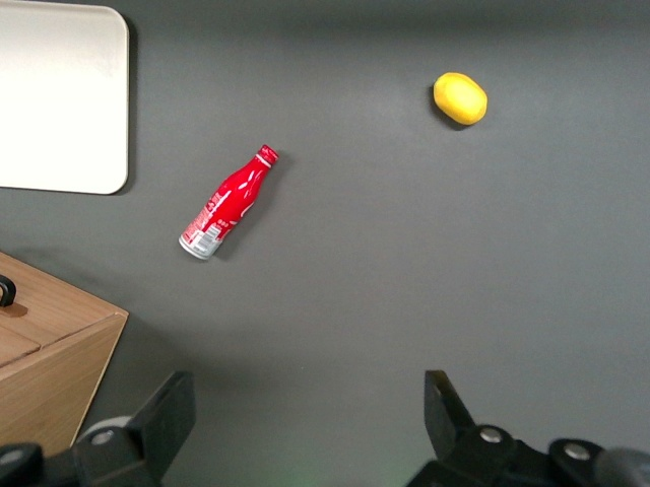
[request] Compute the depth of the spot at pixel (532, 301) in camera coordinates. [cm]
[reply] 60.2 centimetres
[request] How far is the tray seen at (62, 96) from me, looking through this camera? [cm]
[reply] 57.5 centimetres
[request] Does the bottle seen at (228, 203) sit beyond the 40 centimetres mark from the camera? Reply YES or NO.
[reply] YES
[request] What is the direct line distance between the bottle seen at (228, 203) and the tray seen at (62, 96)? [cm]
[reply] 30.7 centimetres
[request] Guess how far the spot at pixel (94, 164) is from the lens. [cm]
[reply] 58.4 centimetres
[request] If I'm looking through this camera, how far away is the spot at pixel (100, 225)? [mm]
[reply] 596 millimetres
